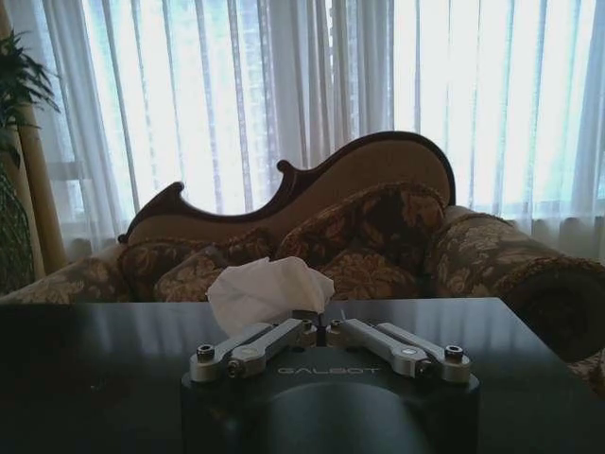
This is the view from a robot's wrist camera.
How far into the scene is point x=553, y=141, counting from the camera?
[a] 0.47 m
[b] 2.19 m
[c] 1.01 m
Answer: [b]
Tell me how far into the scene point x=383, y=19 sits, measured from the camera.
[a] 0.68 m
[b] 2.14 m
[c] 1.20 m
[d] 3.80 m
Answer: [b]
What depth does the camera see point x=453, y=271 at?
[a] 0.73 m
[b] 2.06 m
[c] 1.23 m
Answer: [c]
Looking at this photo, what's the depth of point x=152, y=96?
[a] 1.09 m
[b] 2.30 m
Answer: [b]
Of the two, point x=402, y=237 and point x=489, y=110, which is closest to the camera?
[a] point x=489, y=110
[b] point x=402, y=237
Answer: [b]
